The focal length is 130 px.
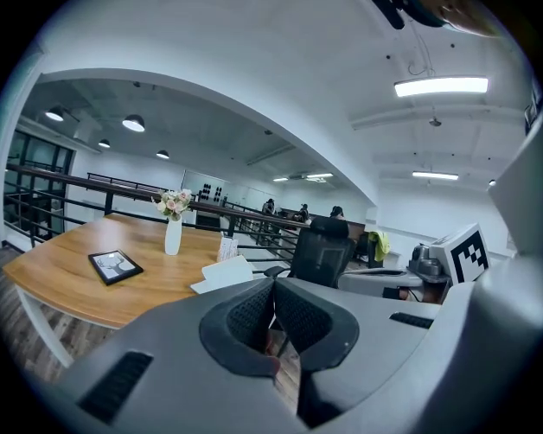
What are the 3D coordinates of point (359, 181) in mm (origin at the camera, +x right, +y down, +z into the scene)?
(2185, -870, 2838)

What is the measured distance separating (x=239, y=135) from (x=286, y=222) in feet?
12.174

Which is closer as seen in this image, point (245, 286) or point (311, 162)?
point (245, 286)

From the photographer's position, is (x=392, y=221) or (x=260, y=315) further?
(x=392, y=221)

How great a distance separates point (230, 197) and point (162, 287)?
5.314 m

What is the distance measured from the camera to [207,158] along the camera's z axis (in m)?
4.778

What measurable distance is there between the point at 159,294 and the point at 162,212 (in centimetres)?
32.9

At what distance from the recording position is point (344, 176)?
248.1cm

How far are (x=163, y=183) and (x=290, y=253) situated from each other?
18.147ft

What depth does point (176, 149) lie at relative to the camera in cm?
404.0

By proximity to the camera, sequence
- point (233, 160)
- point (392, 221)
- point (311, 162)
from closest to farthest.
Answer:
point (392, 221), point (311, 162), point (233, 160)

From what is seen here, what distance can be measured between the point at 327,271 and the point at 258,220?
945 millimetres

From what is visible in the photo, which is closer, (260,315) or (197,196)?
(260,315)

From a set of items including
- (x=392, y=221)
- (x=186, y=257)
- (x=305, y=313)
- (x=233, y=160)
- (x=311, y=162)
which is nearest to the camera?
(x=305, y=313)

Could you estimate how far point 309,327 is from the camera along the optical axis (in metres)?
0.066

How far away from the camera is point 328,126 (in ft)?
6.600

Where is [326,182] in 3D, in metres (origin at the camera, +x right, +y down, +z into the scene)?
(2.270, -1.414, 5.072)

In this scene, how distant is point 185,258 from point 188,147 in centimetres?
549.6

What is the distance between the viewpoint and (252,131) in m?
3.584

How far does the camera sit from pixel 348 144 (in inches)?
96.92

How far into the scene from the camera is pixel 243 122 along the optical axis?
10.404ft

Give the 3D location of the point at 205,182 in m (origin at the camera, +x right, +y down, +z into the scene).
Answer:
(-2.798, -1.444, 5.086)

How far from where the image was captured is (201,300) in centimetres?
6.6
